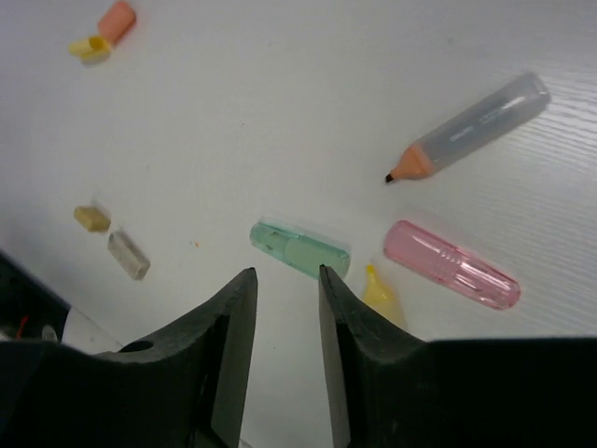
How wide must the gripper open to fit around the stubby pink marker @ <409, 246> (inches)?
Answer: 1.0 in
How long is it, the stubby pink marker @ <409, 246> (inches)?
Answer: 3.4 in
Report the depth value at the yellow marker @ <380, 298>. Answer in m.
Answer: 0.251 m
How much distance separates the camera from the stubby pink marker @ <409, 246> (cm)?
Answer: 24.4 cm
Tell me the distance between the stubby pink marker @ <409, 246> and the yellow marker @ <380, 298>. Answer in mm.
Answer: 40 mm
